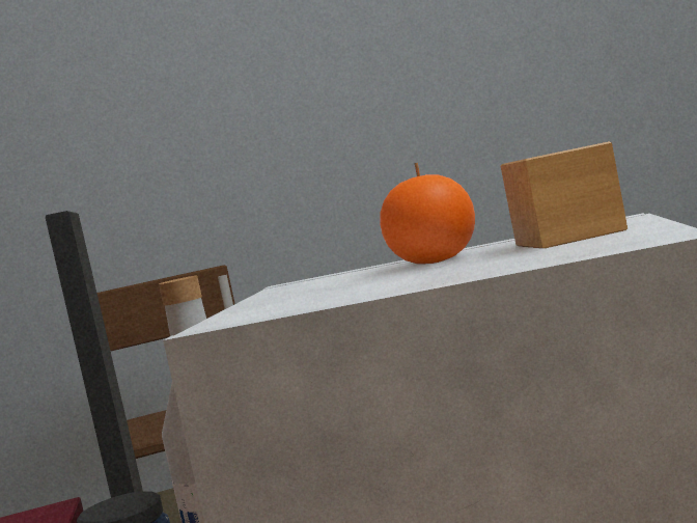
From the viewpoint of this shot, is point (x=527, y=199) under 950 millimetres away? Answer yes or no.

Yes.

the cube at (x=564, y=196) further from lens than point (x=567, y=338)
Answer yes or no.

Yes.

Looking at this photo, what's the depth of point (x=488, y=506)? Don't use digits.

Five hundred seventeen millimetres.

